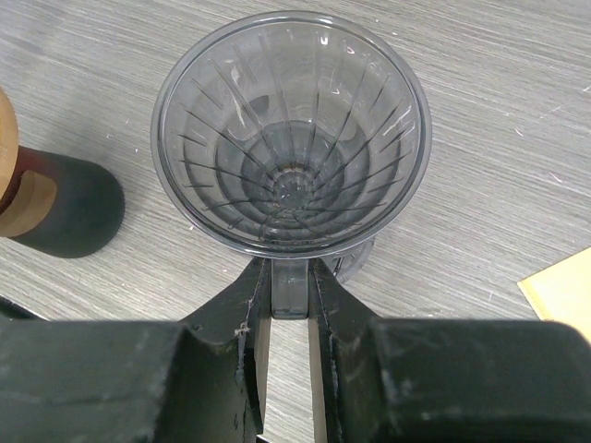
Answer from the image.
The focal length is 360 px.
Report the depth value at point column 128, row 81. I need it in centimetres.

35.3cm, roughly.

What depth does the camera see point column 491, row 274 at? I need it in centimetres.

That's 28.9cm.

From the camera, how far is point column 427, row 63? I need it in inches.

Estimated at 12.9in.

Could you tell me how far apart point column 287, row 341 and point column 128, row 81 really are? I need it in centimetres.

Around 29.0cm.

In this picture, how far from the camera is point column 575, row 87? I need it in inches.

Its depth is about 12.2in.

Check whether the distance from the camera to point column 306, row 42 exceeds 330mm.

no

